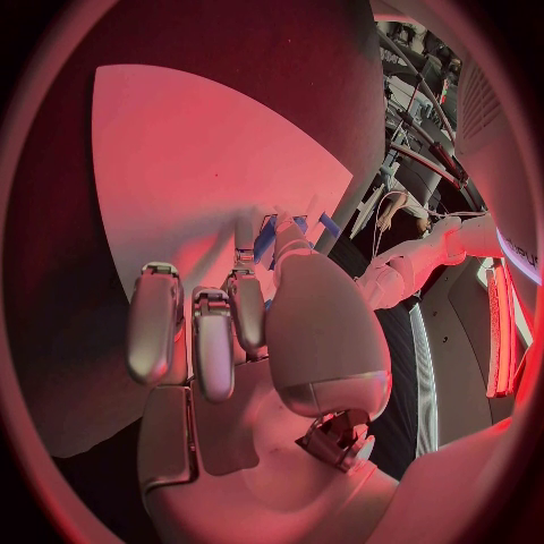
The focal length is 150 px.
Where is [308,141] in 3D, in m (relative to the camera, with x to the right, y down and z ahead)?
(0.040, -0.102, 0.126)

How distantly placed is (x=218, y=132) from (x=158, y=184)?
0.130 ft

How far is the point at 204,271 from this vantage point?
132 millimetres

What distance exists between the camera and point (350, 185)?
0.326 meters

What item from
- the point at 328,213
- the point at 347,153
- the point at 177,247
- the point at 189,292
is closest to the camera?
the point at 177,247

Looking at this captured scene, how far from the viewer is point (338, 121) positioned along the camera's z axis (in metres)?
0.138

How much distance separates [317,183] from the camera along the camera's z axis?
0.188 m

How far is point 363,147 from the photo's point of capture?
24.4cm

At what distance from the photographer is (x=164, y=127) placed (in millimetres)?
48

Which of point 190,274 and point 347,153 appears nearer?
point 190,274

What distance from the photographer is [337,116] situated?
0.426 feet

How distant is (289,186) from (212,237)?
0.090 metres

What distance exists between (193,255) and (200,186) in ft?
0.151

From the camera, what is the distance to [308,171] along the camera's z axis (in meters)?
0.158

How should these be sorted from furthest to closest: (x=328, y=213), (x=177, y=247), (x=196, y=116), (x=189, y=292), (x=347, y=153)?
(x=328, y=213), (x=347, y=153), (x=189, y=292), (x=177, y=247), (x=196, y=116)

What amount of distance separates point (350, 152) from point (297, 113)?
0.590 ft

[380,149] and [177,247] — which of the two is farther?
[380,149]

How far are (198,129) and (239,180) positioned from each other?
0.044m

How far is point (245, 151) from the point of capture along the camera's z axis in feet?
0.293

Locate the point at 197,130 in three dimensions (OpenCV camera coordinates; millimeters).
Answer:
(-36, -57, 61)

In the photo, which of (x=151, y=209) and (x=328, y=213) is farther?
(x=328, y=213)

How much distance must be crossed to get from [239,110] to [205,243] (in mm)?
79

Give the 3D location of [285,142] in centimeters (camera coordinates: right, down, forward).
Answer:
(1.4, -8.5, 10.7)
